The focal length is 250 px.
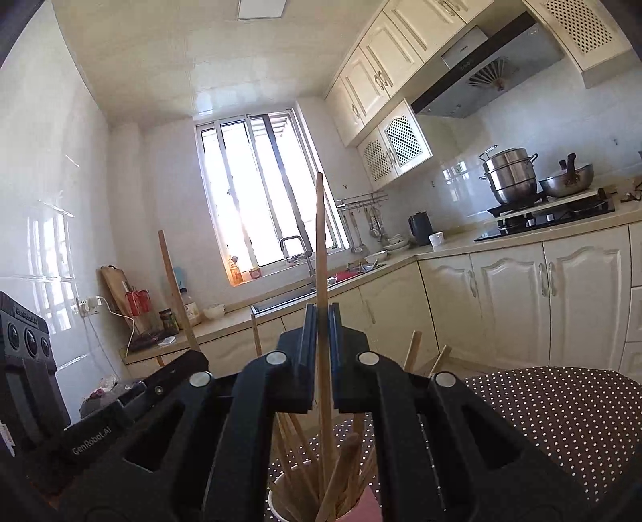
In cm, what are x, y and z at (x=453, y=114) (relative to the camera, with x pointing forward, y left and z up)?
(125.0, -82.6, 85.5)

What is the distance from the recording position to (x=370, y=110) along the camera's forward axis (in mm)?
1616

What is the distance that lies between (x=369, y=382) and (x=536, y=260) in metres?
1.060

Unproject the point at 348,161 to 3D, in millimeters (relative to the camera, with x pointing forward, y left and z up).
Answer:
(2125, -226, 781)

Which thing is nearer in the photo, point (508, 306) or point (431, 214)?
point (508, 306)

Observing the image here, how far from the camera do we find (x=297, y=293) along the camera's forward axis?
5.449 ft

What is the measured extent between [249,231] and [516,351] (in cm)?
192.9

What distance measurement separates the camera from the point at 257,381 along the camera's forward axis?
6.7 centimetres

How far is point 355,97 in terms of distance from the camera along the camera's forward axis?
5.588 feet

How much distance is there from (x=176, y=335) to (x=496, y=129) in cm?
230.0

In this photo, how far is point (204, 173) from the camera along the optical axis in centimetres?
172.9

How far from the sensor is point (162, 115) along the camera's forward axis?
1477mm

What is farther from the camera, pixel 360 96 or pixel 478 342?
pixel 360 96

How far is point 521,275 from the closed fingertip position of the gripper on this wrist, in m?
1.086

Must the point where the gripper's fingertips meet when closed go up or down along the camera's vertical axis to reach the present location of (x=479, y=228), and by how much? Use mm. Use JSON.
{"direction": "up", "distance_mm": 173}

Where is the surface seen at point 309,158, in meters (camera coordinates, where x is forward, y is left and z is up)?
(2.129, 0.127, 0.808)

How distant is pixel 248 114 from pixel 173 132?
717mm

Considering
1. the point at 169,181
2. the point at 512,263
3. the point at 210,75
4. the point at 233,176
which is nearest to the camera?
the point at 512,263

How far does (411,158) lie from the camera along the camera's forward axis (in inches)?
61.91

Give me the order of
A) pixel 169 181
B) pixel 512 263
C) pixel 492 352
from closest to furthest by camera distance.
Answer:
pixel 512 263, pixel 492 352, pixel 169 181

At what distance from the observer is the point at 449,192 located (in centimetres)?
173.2

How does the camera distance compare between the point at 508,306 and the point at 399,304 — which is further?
the point at 399,304

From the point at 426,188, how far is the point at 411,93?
0.868 m

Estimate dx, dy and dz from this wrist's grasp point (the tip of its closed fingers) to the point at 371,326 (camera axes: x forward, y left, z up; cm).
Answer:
(115.8, -26.2, -38.4)

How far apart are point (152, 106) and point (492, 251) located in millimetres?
2353

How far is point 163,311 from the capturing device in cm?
123.6

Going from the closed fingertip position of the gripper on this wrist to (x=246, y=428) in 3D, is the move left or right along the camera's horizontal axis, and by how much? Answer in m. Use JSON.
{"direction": "left", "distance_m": 0.020}
